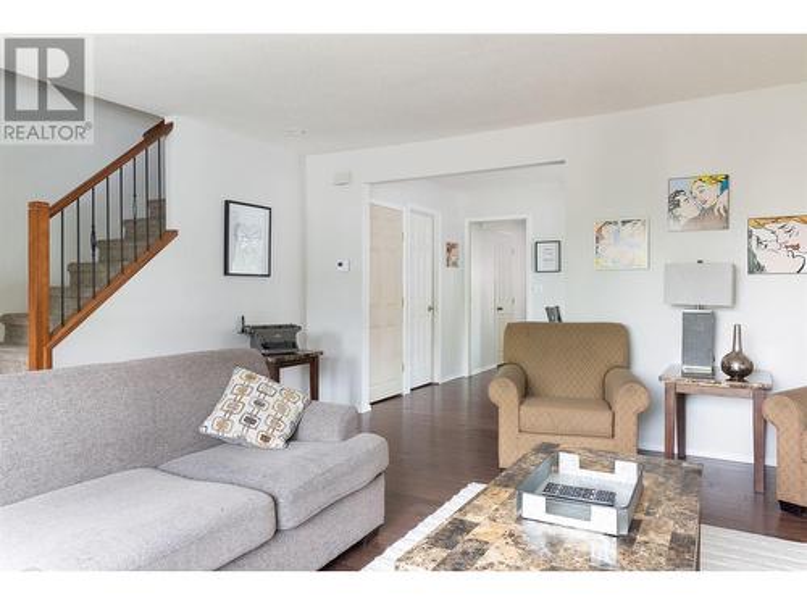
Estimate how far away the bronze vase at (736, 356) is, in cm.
336.0
